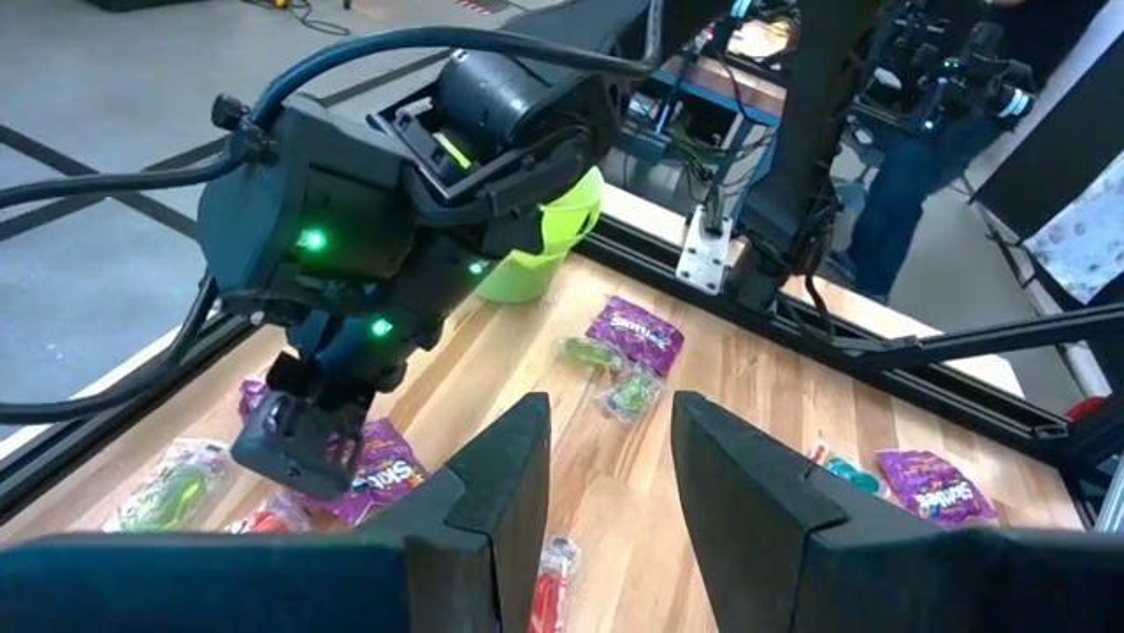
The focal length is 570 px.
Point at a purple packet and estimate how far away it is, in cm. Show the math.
Pixel: (629, 327)
Opposite edges: (600, 314), (676, 356)
Size in pixels = √((676 − 600)² + (356 − 314)²) = 87 px
Actual size ≈ 8.2 cm
Depth = focal length × actual size ÷ size in pixels = 570 × 8.2 ÷ 87 = 53.7 cm
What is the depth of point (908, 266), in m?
3.03
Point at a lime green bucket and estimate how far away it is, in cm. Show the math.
Pixel: (520, 278)
Opposite edges: (501, 302), (601, 179)
Size in pixels = √((601 − 501)² + (302 − 179)²) = 159 px
Actual size ≈ 14.4 cm
Depth = focal length × actual size ÷ size in pixels = 570 × 14.4 ÷ 159 = 51.6 cm
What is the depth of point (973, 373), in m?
0.65
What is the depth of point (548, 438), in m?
0.09
